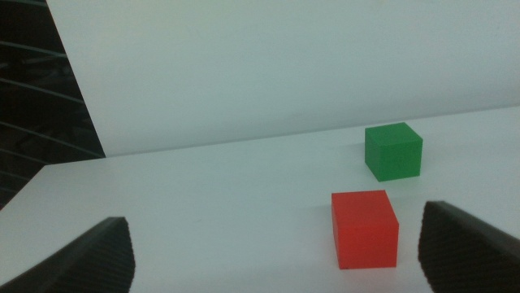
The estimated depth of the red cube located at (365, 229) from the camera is thirty centimetres.
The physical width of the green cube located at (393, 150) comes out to seven centimetres.
